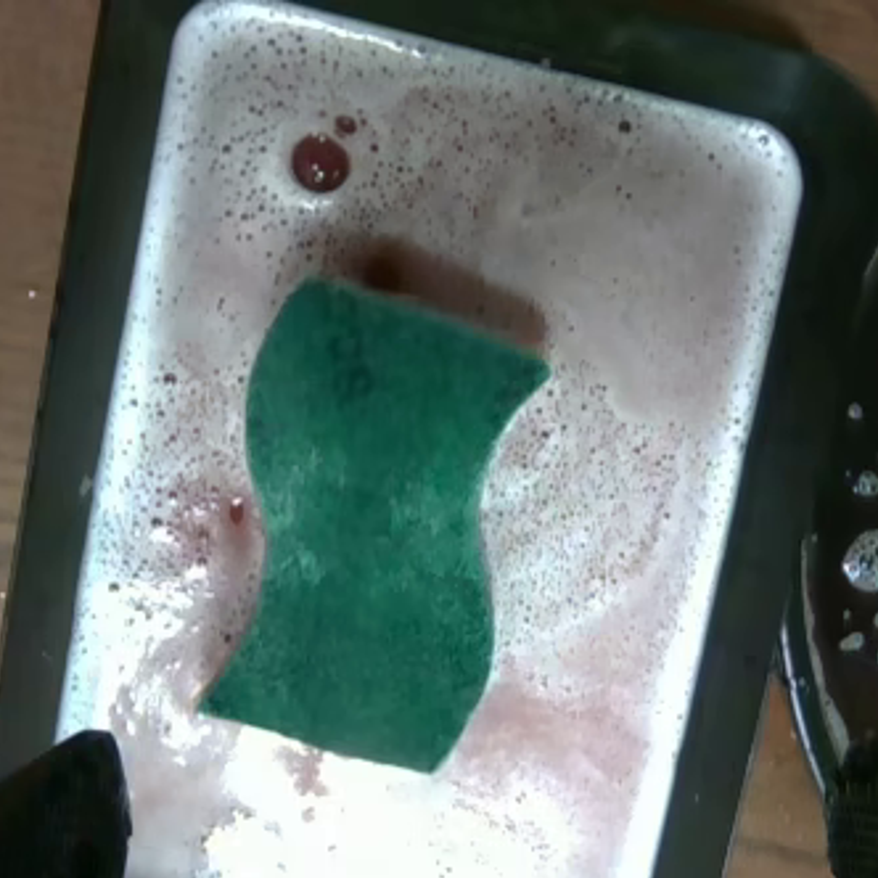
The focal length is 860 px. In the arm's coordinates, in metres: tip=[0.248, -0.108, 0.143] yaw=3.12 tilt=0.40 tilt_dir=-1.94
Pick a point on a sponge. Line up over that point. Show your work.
Sponge: at (387, 392)
Going straight down, the gripper lands at: (403, 569)
Offset right in the image ≈ -0.004 m
Offset up in the image ≈ 0.044 m
Image right, in the arm's axes = (cos(yaw), sin(yaw)) = (cos(3.12), sin(3.12)) = (-1.000, 0.022)
Image up, in the arm's axes = (-sin(yaw), cos(yaw)) = (-0.022, -1.000)
Move = offset right × image right + offset up × image up = -0.004 × (-1.000, 0.022) + 0.044 × (-0.022, -1.000) = (0.003, -0.044) m
Target = tip + move = (0.248, -0.108) + (0.003, -0.044) = (0.251, -0.152) m
Length of the move = √(0.003² + (-0.044)²) = 0.044 m
Lined up already (within 0.02 m)? 0.044 ≥ 0.02, so no
